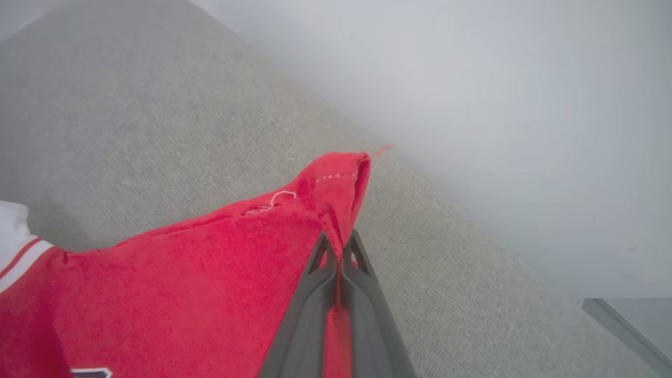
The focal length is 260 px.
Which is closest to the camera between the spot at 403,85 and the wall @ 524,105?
It's the wall @ 524,105.
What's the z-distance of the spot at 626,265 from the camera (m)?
Approximately 0.347 m.
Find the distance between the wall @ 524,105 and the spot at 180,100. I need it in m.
0.386 m
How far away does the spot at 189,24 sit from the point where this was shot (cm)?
Estimated at 35.2 cm.
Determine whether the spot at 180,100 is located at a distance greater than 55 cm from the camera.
no
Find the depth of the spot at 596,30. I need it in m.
About 0.205 m.
